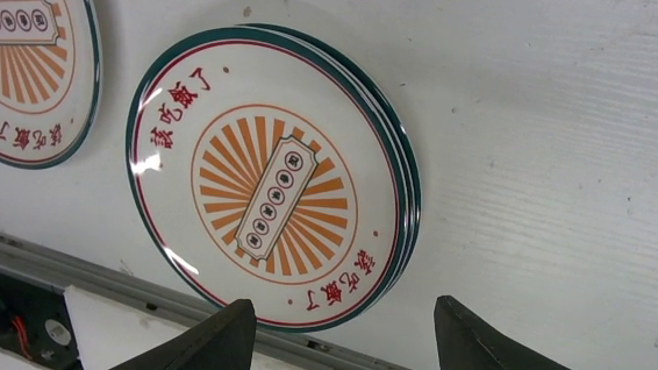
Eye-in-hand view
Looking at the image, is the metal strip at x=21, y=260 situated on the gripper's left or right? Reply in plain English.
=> In the photo, the metal strip at x=21, y=260 is found to the left of the gripper.
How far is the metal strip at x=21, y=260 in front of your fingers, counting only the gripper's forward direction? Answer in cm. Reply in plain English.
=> The approach depth from the fingertips to the metal strip at x=21, y=260 is about 17.7 centimeters.
